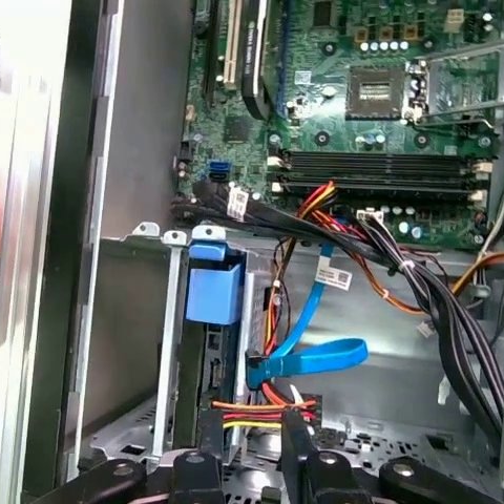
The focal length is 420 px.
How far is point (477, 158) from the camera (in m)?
0.296
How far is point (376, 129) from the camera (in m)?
0.325
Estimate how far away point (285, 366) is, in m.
0.172
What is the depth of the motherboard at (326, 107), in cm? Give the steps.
Real size ≈ 24.4 cm
Edges: (188, 90), (495, 128)
Size in the image = √((495 - 188)² + (128 - 90)²) = 309 px
Depth = focal length × real size / size in the image = 420 × 24.4 / 309 = 33.2 cm
